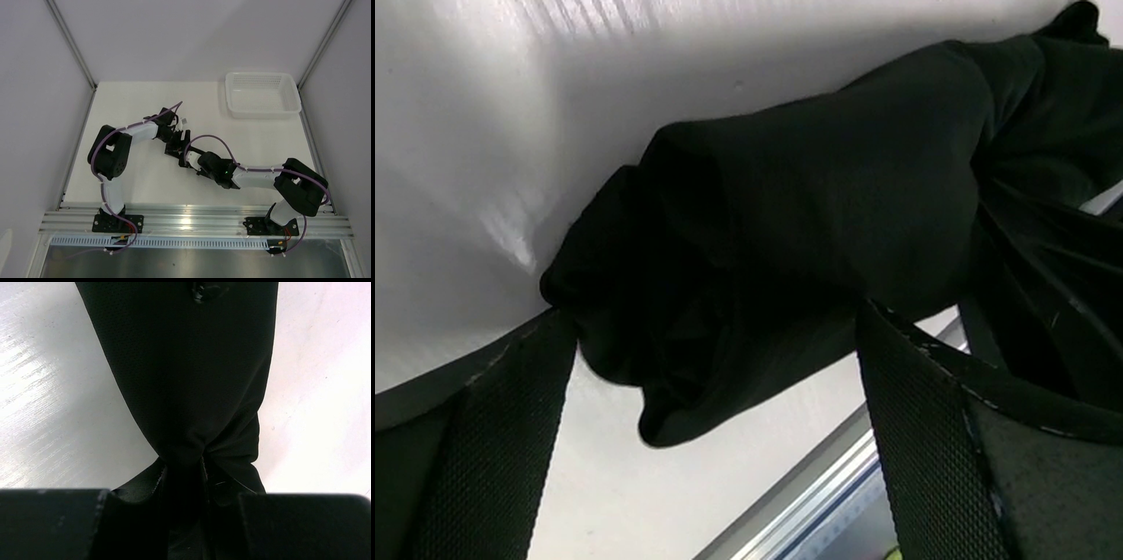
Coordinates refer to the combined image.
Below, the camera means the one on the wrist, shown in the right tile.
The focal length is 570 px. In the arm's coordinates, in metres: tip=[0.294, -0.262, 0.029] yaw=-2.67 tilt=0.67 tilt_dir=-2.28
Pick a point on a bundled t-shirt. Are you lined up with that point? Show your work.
Bundled t-shirt: pixel (800, 223)
Where the gripper would land if lowered vertically: (707, 305)
Gap right in the image ~ 0.021 m
Gap up in the image ~ 0.024 m
Image right, in the arm's axes = (cos(yaw), sin(yaw)) = (cos(-2.67), sin(-2.67)) = (-0.891, -0.454)
Image up, in the arm's axes = (-sin(yaw), cos(yaw)) = (0.454, -0.891)
Move = gap right * image right + gap up * image up = 0.021 * (-0.891, -0.454) + 0.024 * (0.454, -0.891) = (-0.008, -0.031) m
Goal = tip + move = (0.294, -0.262) + (-0.008, -0.031) = (0.286, -0.293) m
Length of the move = sqrt((-0.008)**2 + (-0.031)**2) = 0.032 m
Lined up (within 0.02 m)? 0.032 >= 0.02, so no
